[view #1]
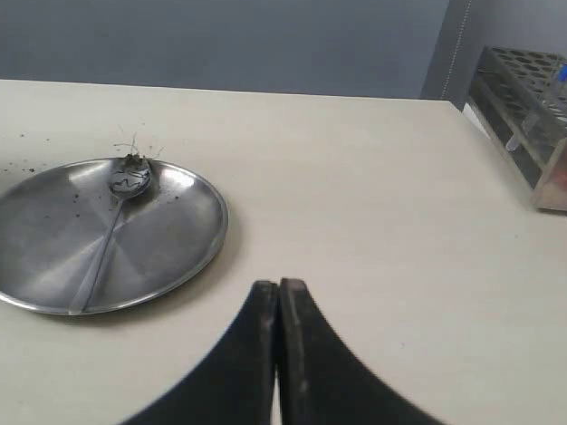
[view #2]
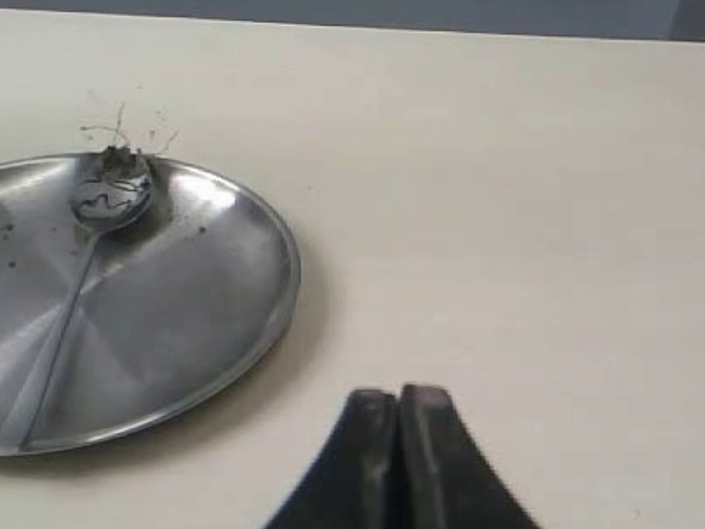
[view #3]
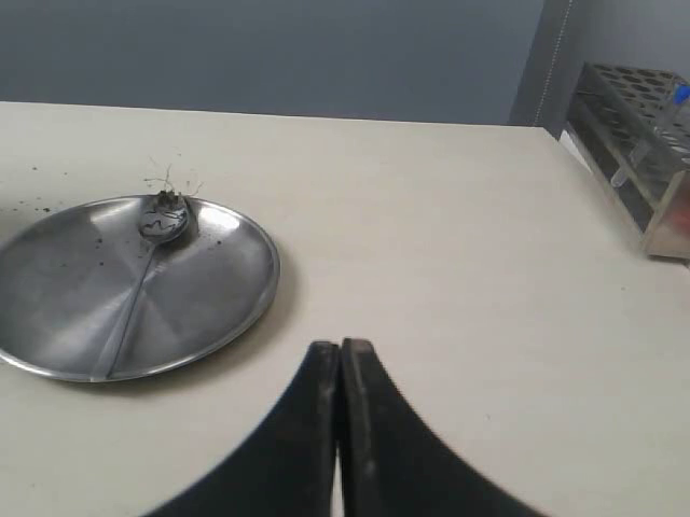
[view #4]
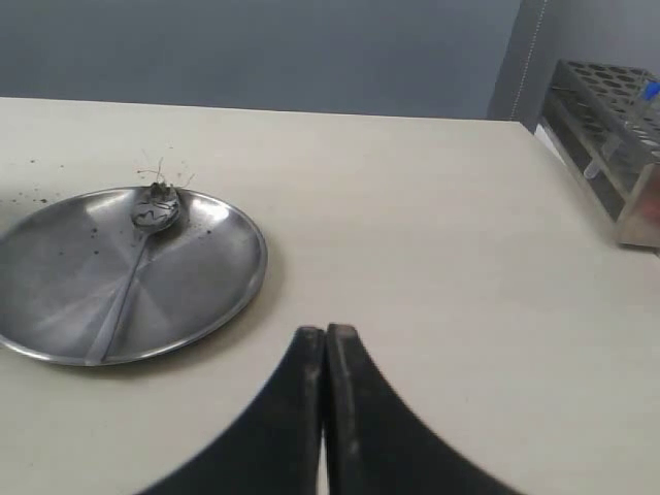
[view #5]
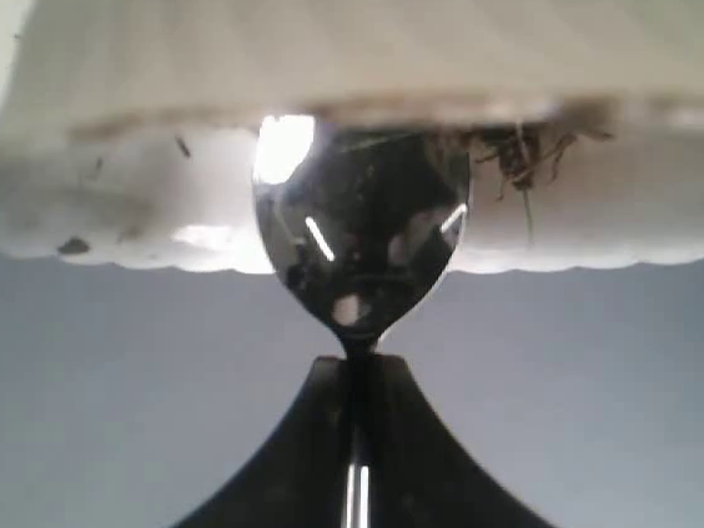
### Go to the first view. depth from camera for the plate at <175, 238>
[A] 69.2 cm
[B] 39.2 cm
B

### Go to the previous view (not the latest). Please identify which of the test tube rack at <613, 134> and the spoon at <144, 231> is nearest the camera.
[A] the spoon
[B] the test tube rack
A

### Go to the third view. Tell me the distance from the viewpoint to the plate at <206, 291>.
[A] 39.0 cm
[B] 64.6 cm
A

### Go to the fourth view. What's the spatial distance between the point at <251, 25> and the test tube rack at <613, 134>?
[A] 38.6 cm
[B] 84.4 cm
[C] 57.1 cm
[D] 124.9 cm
C

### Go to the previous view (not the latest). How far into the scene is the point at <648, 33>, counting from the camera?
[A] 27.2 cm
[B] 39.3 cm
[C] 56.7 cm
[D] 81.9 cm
D

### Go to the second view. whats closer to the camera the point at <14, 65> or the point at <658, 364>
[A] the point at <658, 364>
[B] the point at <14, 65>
A

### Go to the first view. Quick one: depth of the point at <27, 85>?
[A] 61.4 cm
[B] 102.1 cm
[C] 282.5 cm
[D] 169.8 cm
A

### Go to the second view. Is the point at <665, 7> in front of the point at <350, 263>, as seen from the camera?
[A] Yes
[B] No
B

